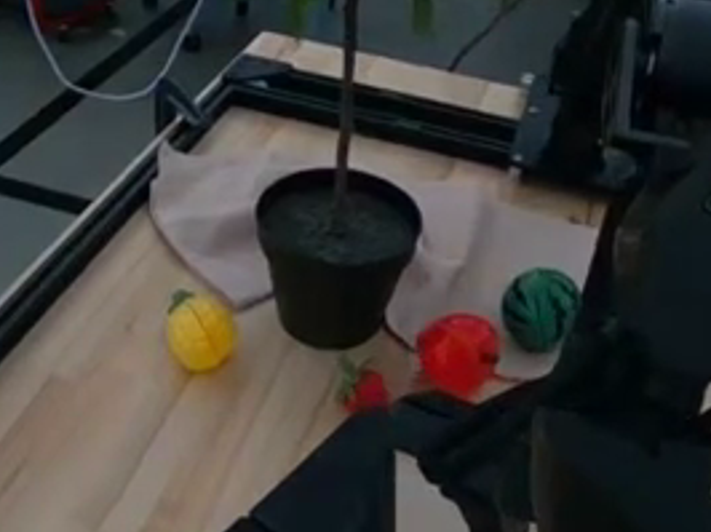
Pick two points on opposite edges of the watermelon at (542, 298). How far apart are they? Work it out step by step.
True size ≈ 6.3 cm
Opposite edges: (519, 345), (556, 271)
Size in the image = √((556 - 519)² + (345 - 271)²) = 83 px
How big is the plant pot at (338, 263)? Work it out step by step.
True size ≈ 13.8 cm
Opposite edges: (298, 341), (354, 171)
Size in the image = √((354 - 298)² + (341 - 171)²) = 179 px
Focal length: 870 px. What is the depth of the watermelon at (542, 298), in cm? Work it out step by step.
Distance = focal length × true size / size in the image = 870 × 6.3 / 83 = 66.0 cm
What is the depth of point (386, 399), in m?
0.612
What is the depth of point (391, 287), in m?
0.642
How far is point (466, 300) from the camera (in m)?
0.714
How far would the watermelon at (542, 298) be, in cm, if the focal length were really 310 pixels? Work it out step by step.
Distance = focal length × true size / size in the image = 310 × 6.3 / 83 = 23.5 cm
